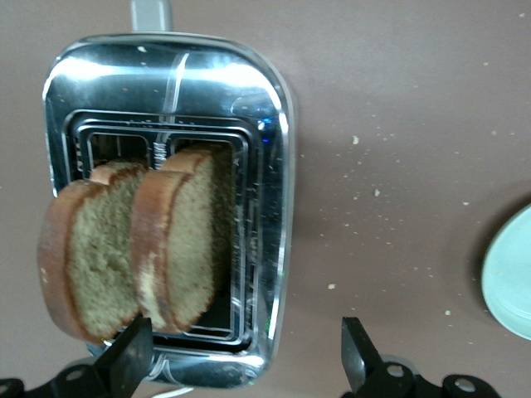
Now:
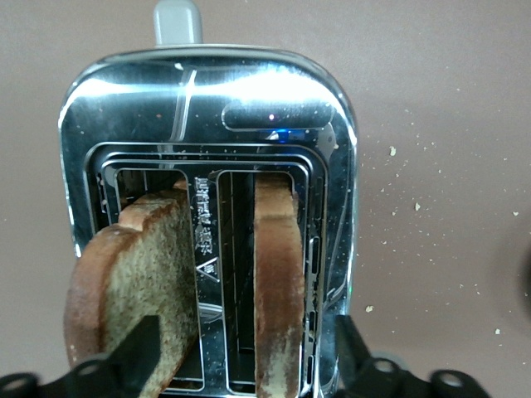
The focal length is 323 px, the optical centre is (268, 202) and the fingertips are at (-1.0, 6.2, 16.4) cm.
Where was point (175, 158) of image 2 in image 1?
[139, 126]
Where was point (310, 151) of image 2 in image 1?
[247, 124]
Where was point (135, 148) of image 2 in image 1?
[106, 116]
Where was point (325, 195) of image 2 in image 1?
[260, 162]
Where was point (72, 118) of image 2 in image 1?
[54, 88]
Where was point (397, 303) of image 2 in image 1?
[357, 282]
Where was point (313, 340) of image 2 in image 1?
[253, 290]
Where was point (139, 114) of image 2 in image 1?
[109, 87]
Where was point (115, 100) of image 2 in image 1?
[90, 74]
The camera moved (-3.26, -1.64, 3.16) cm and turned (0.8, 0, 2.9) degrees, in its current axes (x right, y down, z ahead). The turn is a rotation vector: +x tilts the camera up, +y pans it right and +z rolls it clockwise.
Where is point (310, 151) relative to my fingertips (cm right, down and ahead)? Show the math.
Match in image 1: (247, 124)
Lens distortion: small
Corrected for the turn = (247, 124) rotated by (-0.8, 0, -2.9) degrees = (243, 130)
Disparity in x = 243 - 310 = -67 px
Pixels from centre = 243 - 268 = -25 px
Depth = (focal length * move right - pixels from centre * move ahead) / disparity = (323 * (-3.26) - (-25) * 3.16) / (-67) = (-1052.98 - (-79)) / (-67) = -973.98 / (-67) = 14.5 cm
Right of the camera = (x - centre x) * depth / focal length = (310 - 268) * 14.5 / 323 = 1.9 cm
Down from the camera = (y - centre y) * depth / focal length = (151 - 202) * 14.5 / 323 = -2.3 cm
Offset = (right, down, depth) - fingertips = (1.9, -2.3, 14.5) - (-1.0, 6.2, 16.4) = (2.9, -8.5, -1.9) cm
Between the fingers? no
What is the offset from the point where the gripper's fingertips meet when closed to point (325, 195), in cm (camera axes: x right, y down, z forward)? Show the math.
Match in image 1: (260, 162)
Lens distortion: small
Corrected for the turn = (260, 162) rotated by (-0.8, 0, -2.9) degrees = (258, 167)
Disparity in x = 258 - 325 = -67 px
Pixels from centre = 258 - 268 = -10 px
Depth = (focal length * move right - pixels from centre * move ahead) / disparity = (323 * (-3.26) - (-10) * 3.16) / (-67) = (-1052.98 - (-31.6)) / (-67) = -1021.38 / (-67) = 15.2 cm
Right of the camera = (x - centre x) * depth / focal length = (325 - 268) * 15.2 / 323 = 2.7 cm
Down from the camera = (y - centre y) * depth / focal length = (195 - 202) * 15.2 / 323 = -0.3 cm
Offset = (right, down, depth) - fingertips = (2.7, -0.3, 15.2) - (-1.0, 6.2, 16.4) = (3.7, -6.5, -1.2) cm
Between the fingers? no
